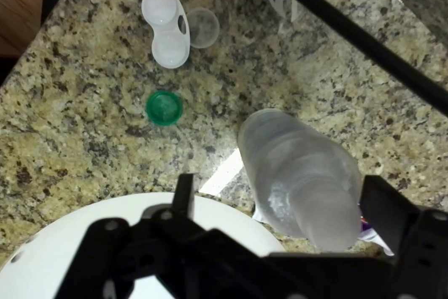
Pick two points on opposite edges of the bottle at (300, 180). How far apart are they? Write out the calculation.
Physical span ≈ 5.5 cm
Opposite edges: (273, 227), (326, 136)
Apparent span = √((326 − 273)² + (227 − 136)²) = 105 px
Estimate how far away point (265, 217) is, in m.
0.17
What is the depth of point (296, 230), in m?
0.15
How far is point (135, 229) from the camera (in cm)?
11.3
